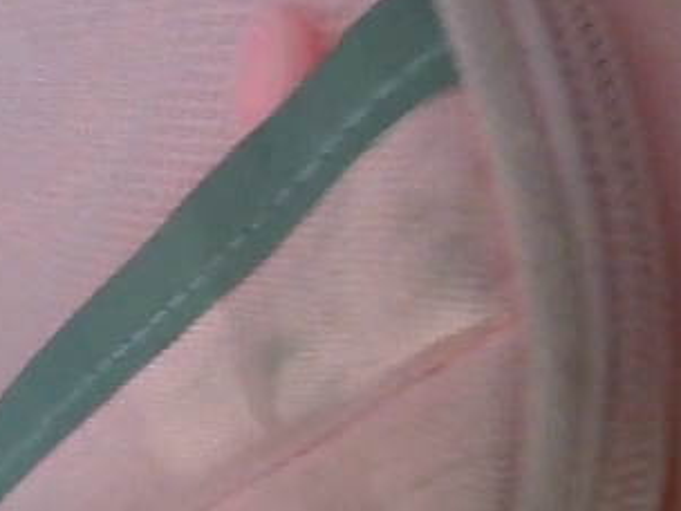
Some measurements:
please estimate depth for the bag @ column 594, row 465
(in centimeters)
7.1
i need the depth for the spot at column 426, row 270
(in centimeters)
7.5
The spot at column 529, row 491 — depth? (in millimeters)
71
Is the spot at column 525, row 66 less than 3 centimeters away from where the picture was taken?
no
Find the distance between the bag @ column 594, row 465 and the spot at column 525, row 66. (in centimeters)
3.3
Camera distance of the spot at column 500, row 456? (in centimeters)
7.2
